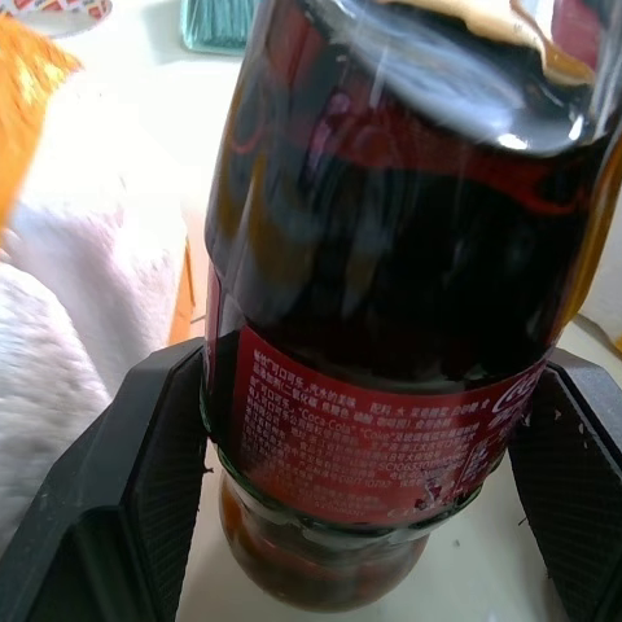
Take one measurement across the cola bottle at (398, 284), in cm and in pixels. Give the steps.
True span ≈ 4.8 cm
Edge pixels: (206, 236), (563, 326)
Apparent span = √((563 - 206)² + (326 - 236)²) = 368 px
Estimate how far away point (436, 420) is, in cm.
6.2
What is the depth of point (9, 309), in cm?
8.4
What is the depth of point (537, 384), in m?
0.075
